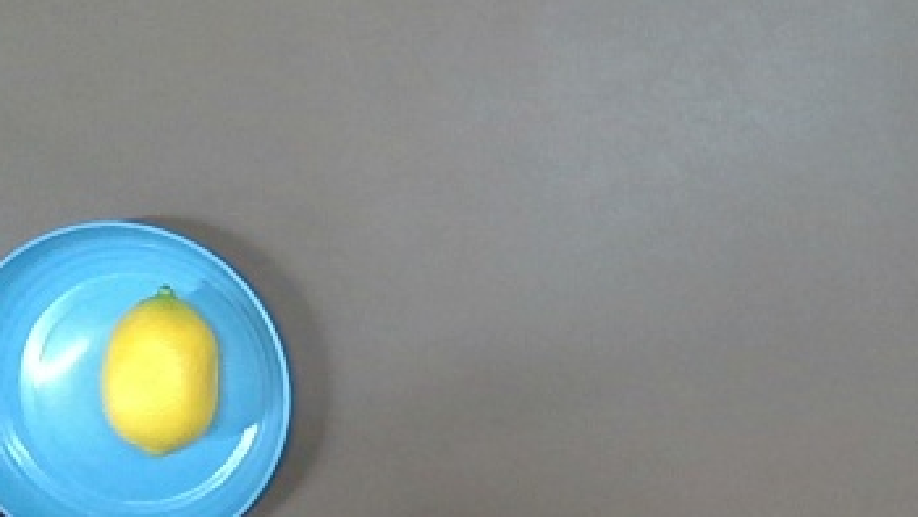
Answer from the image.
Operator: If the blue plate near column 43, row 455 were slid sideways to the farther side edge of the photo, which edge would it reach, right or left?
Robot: Right.
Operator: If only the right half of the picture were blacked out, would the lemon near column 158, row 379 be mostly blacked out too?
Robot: No.
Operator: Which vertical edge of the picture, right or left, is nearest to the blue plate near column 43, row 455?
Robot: Left.
